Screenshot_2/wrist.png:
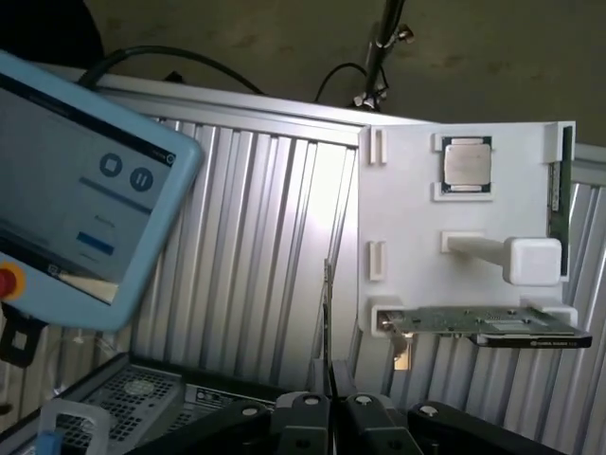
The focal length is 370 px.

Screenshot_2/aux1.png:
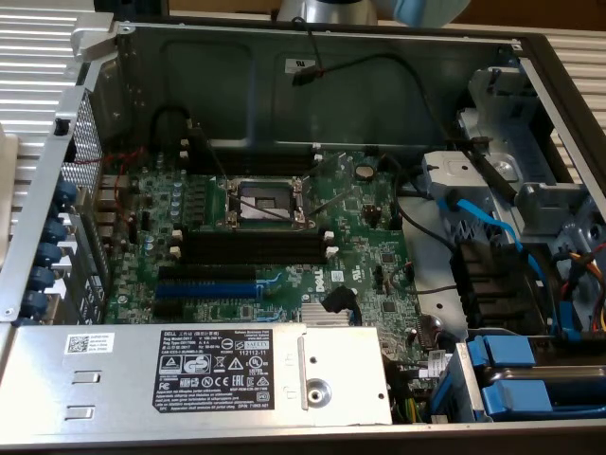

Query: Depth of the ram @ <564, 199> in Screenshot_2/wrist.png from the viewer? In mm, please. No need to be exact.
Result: 333 mm
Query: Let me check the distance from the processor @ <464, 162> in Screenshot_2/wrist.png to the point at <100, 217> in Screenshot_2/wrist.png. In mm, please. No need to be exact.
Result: 359 mm
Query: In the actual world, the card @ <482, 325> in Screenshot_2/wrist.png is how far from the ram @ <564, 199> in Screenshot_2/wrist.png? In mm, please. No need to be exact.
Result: 139 mm
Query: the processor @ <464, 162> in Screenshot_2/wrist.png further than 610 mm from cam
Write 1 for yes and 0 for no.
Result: 0
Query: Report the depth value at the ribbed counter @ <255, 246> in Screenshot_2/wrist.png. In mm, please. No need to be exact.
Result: 390 mm
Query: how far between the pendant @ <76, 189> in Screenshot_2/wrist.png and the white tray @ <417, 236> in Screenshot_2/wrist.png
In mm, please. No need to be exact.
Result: 342 mm
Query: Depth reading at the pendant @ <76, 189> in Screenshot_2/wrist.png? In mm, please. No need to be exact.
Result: 370 mm
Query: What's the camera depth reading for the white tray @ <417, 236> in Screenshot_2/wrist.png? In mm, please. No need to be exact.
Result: 367 mm
